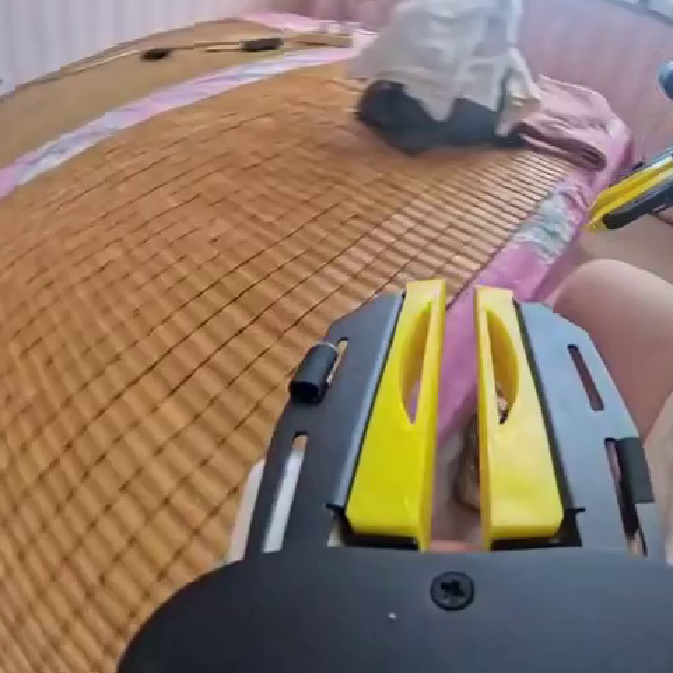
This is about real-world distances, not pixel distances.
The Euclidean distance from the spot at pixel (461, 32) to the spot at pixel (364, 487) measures 76 cm.
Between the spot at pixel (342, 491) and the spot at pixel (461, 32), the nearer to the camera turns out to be the spot at pixel (342, 491).
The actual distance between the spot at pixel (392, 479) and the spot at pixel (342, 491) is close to 1 cm.
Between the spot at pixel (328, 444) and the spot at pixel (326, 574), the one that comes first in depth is the spot at pixel (326, 574).
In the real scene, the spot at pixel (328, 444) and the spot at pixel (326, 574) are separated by 3 cm, point to point.
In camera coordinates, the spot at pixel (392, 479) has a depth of 7 cm.
